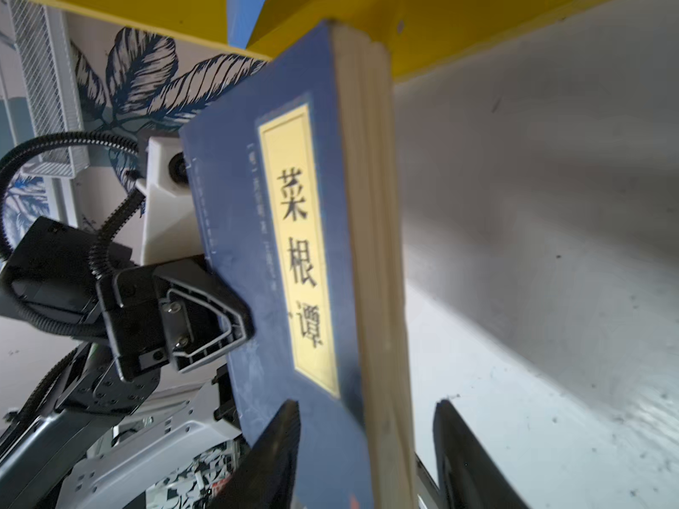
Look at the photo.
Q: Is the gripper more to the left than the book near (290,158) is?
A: no
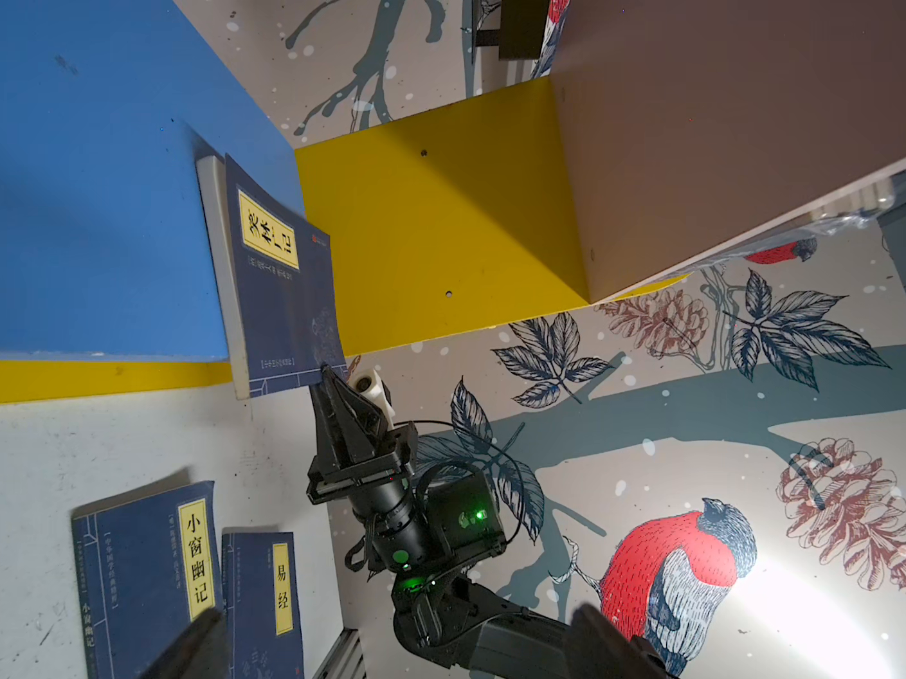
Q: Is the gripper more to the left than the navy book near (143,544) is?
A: no
